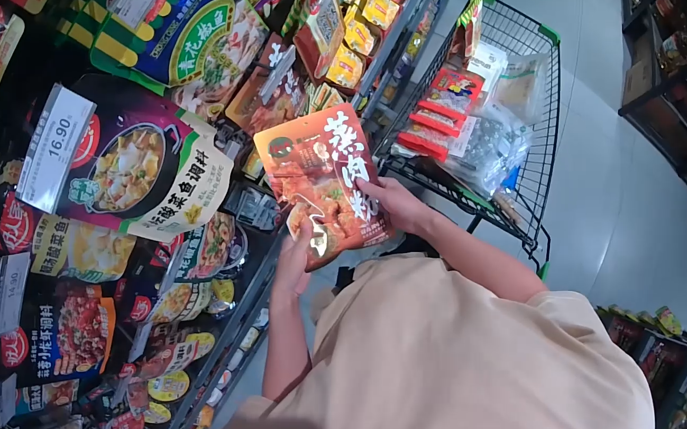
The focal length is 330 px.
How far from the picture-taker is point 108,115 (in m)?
0.262

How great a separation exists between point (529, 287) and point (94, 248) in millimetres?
653

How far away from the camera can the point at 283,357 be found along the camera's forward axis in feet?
1.682

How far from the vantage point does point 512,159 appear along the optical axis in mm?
917

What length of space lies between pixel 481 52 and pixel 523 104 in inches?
10.92

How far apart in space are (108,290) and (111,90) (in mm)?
476

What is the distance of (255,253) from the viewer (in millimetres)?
931

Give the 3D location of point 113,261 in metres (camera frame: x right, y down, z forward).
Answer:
(-0.370, 0.088, 0.431)

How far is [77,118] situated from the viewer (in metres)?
0.174

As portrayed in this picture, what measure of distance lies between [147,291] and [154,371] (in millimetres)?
256

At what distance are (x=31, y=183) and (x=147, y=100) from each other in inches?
6.81

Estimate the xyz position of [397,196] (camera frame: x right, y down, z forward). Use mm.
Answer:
(92, -29, 553)

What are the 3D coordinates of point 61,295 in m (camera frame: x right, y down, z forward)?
(-0.449, 0.152, 0.370)

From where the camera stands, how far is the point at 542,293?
1.305ft

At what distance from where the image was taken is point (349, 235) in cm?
58.8

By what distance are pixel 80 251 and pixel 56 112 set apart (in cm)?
30.8

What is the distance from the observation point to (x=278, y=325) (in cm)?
52.9

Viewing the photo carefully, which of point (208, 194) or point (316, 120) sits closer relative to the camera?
point (208, 194)

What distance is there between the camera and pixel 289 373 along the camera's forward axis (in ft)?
1.646

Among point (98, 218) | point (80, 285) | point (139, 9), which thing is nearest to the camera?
point (139, 9)

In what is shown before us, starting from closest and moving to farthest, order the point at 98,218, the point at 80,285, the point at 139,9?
the point at 139,9 < the point at 98,218 < the point at 80,285
